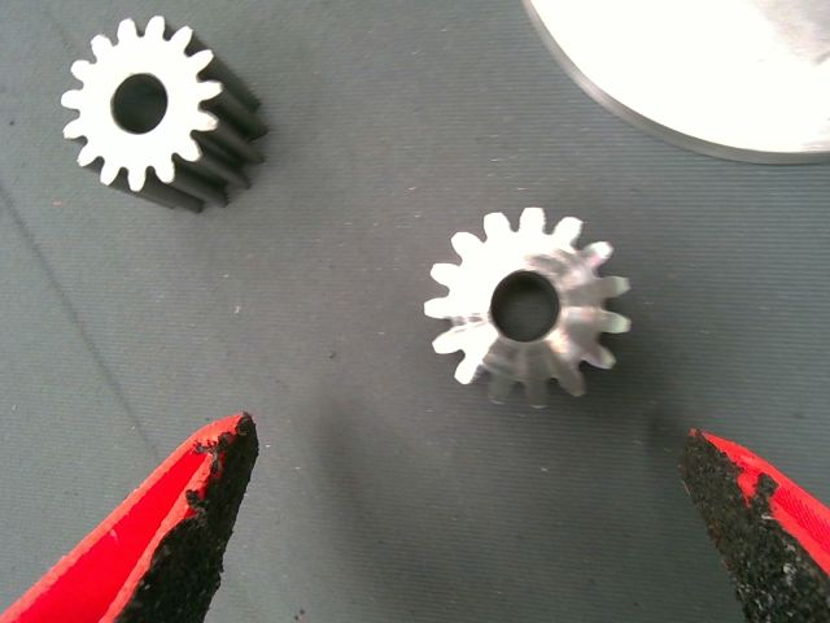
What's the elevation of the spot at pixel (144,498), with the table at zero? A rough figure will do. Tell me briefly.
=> It's 6 centimeters up.
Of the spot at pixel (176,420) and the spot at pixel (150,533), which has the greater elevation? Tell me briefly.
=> The spot at pixel (150,533) is higher.
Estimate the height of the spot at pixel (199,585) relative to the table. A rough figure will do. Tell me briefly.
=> It's 6 centimeters up.
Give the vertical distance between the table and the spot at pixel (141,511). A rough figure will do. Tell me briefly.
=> Its height is 7 centimeters.
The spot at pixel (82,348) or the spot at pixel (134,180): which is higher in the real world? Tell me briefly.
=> The spot at pixel (134,180) is higher.
